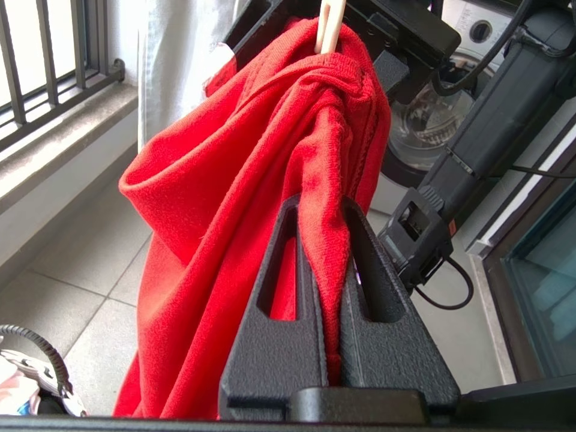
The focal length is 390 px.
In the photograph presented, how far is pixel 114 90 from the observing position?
4.405ft

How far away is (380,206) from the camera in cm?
164.2

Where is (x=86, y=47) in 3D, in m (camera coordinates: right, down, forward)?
(-0.642, -0.534, 1.229)

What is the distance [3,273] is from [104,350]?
12.88 inches

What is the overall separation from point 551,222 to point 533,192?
0.414 ft

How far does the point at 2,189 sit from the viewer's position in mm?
890

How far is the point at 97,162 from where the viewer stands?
1.262 metres

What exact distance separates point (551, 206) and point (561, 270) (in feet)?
0.765

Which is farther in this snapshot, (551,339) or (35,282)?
(551,339)

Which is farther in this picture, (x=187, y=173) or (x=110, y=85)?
(x=110, y=85)

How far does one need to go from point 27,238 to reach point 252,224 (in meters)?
1.129

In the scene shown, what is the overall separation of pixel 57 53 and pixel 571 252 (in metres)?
1.772

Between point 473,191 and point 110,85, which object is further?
point 110,85

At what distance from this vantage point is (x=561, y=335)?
1266mm

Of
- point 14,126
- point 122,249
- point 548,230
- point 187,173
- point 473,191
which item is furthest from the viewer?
point 548,230

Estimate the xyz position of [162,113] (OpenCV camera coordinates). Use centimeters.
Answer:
(-27.3, -22.4, 84.8)

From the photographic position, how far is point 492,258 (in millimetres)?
1585

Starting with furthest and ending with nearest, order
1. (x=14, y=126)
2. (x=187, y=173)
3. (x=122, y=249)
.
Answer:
1. (x=122, y=249)
2. (x=14, y=126)
3. (x=187, y=173)

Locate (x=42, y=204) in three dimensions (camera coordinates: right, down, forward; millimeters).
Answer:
(-662, -32, 1036)

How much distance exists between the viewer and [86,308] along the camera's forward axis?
3.326ft

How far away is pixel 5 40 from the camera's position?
86.1 centimetres

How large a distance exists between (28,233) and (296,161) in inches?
44.79

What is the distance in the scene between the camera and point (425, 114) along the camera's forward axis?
5.441ft
